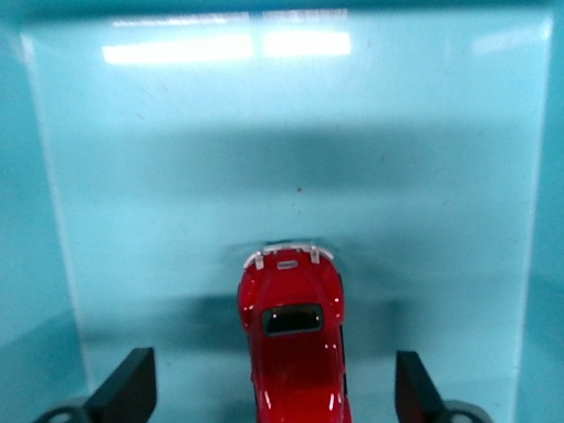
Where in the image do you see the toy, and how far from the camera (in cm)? [274, 374], 17.0 cm
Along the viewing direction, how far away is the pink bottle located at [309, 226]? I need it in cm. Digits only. Can't see any pink bottle.
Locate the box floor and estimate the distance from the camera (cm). [283, 140], 18.9 cm
